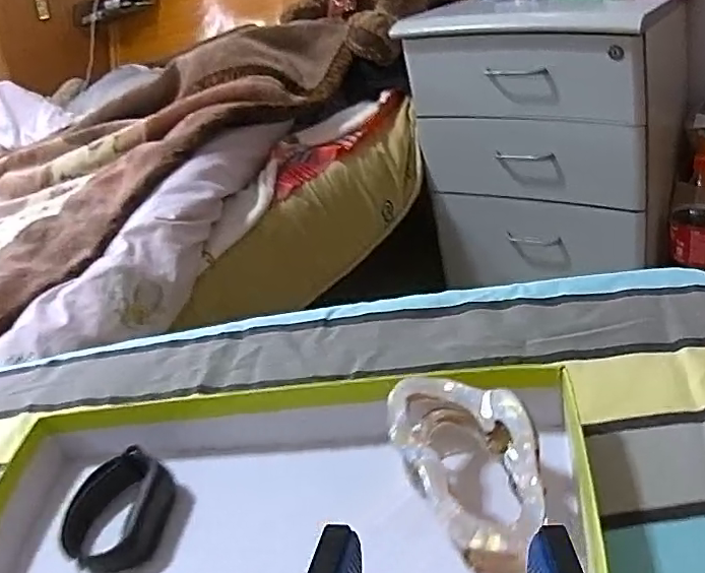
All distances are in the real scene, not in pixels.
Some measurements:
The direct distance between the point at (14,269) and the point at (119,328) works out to 26 cm.
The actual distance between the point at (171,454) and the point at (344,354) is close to 11 cm.
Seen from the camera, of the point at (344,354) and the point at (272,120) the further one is the point at (272,120).
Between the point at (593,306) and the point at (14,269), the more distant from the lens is the point at (14,269).
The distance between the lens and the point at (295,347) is 36 cm.
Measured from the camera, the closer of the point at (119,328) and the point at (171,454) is the point at (171,454).
